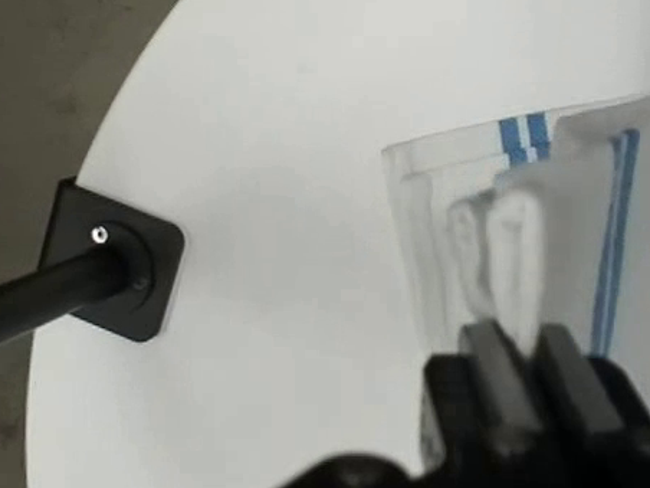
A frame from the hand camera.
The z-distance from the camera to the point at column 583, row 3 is 54.8 centimeters.
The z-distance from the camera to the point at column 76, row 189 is 64.5 centimeters.
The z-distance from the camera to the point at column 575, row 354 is 15.8 centimeters.
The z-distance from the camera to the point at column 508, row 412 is 14.0 centimeters.
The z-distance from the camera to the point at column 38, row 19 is 145.4 centimeters.
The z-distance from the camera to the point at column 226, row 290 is 63.5 centimeters.
